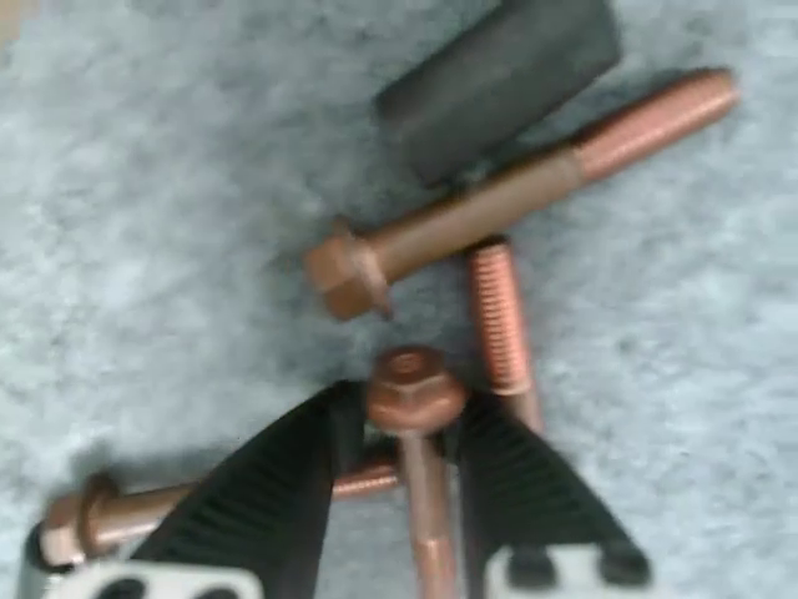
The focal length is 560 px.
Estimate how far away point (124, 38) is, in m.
0.092
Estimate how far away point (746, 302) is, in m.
0.113
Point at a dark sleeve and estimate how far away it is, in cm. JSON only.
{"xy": [499, 77], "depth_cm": 8.1}
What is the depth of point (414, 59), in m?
0.094
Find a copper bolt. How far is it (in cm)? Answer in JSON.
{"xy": [424, 501], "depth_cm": 11.8}
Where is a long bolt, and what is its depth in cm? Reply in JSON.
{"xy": [499, 206], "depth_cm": 9.4}
